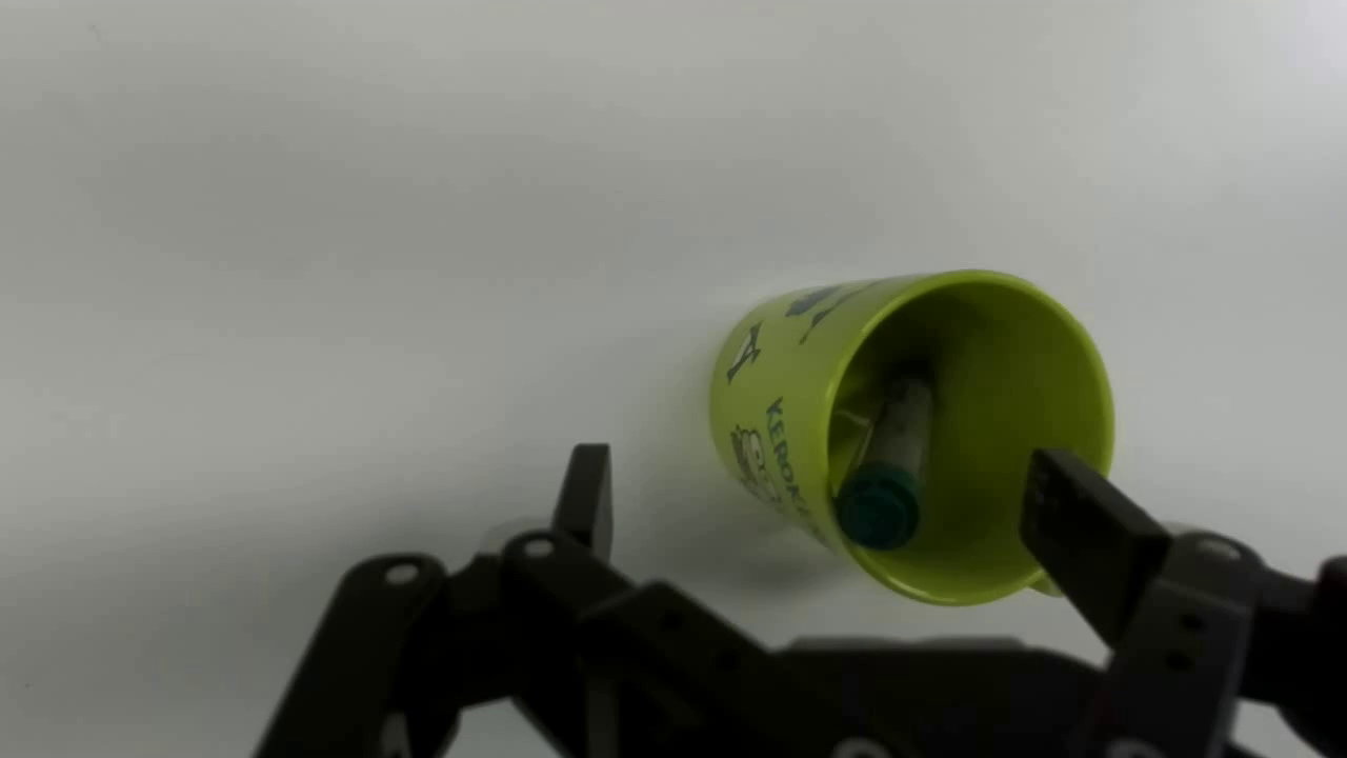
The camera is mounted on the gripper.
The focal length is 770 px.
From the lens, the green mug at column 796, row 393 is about 19 cm away.
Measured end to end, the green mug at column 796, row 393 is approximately 11 cm.
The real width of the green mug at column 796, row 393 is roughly 8 cm.
